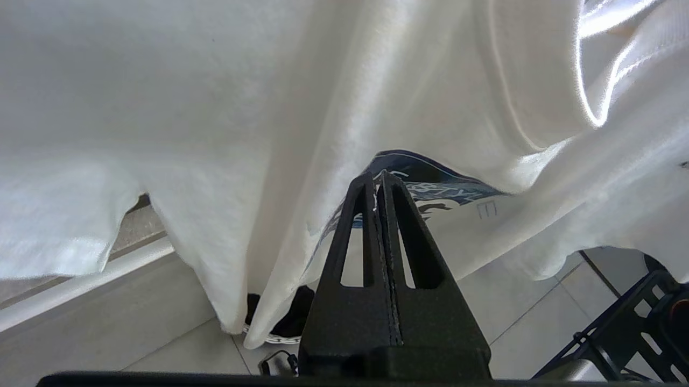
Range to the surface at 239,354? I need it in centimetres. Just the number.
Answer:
107
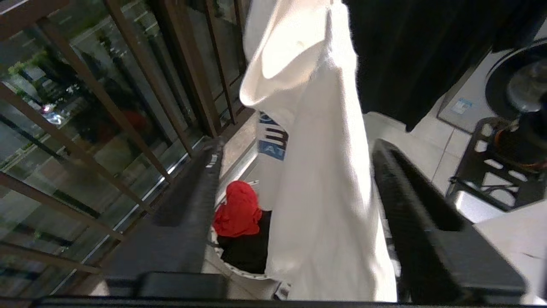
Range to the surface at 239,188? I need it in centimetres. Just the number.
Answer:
99
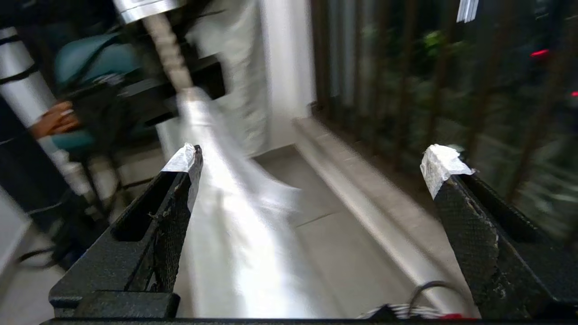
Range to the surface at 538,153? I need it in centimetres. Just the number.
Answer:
57
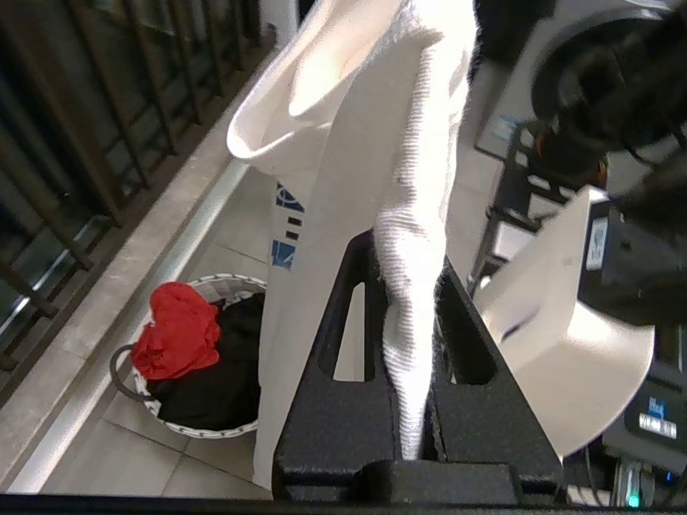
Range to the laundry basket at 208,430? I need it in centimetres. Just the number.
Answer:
95
